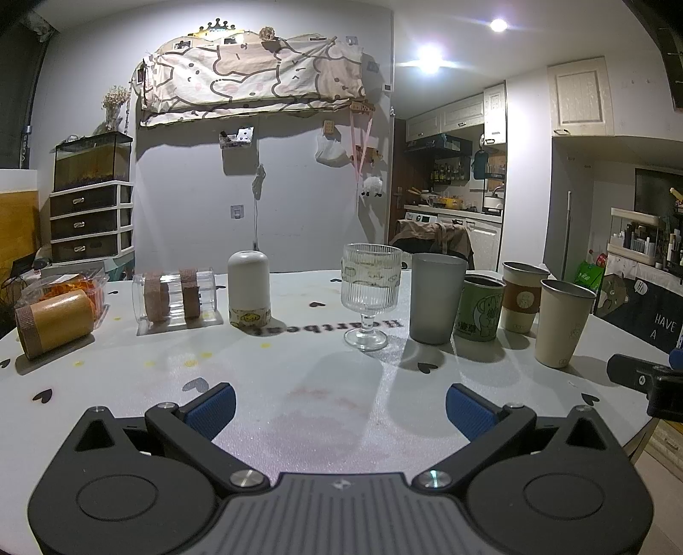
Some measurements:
camera depth of the cartoon-print cloth at x=252, y=85 - 100.9 cm
camera depth of pixel x=141, y=74 - 85.1 cm
camera depth of pixel x=511, y=309 - 44.9 cm
camera depth of pixel x=279, y=451 - 22.2 cm
camera depth of pixel x=515, y=371 - 34.3 cm
camera depth of pixel x=82, y=295 - 34.6 cm
depth of pixel x=182, y=276 - 42.8 cm
measured depth of pixel x=337, y=412 - 27.2 cm
